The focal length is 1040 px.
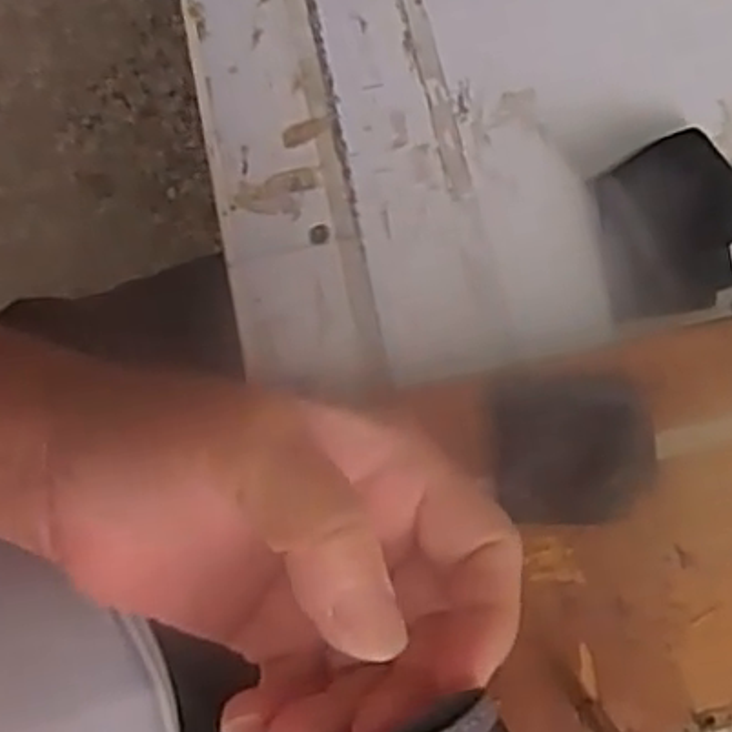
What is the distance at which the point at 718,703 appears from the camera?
0.340 m

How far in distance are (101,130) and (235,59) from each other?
92.6cm

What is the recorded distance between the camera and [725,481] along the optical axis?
13.84 inches

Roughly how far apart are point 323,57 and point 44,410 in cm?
22.6

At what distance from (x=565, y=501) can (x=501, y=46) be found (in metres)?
0.182

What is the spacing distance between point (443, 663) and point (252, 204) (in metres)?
0.227

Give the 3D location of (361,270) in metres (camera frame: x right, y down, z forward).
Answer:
(0.000, -0.037, 0.400)

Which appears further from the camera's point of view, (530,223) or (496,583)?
(530,223)

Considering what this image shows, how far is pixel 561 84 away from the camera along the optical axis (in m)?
0.403

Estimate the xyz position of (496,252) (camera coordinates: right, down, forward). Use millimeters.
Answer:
(50, -44, 393)

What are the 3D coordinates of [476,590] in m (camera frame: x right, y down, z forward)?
(0.026, 0.051, 0.241)

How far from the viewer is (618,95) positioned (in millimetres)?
396

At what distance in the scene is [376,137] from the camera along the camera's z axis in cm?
40.9

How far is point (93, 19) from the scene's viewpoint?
4.349 feet

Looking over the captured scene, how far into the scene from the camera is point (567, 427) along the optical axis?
1.204 feet

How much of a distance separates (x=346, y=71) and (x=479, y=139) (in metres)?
0.060

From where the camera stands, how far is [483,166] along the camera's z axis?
40.4cm

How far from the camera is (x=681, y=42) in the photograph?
1.304ft

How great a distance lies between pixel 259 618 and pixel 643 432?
161mm
